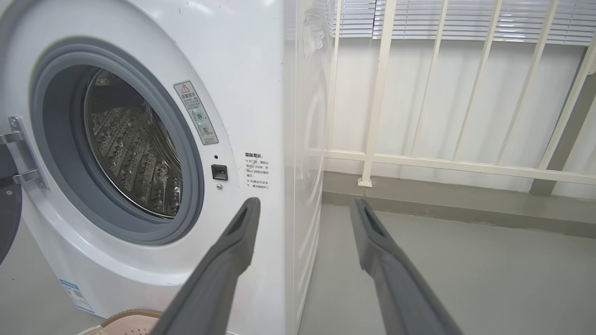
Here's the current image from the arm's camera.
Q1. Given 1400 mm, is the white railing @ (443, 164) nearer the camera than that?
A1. yes

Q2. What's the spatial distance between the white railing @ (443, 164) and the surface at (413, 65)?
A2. approximately 509 mm

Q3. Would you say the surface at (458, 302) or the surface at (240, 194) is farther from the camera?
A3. the surface at (458, 302)

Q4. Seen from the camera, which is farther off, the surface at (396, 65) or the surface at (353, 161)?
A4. the surface at (353, 161)

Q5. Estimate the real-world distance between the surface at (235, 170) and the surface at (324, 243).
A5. approximately 683 mm

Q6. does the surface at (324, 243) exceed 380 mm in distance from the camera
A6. yes

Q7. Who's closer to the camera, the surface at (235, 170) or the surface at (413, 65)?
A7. the surface at (235, 170)

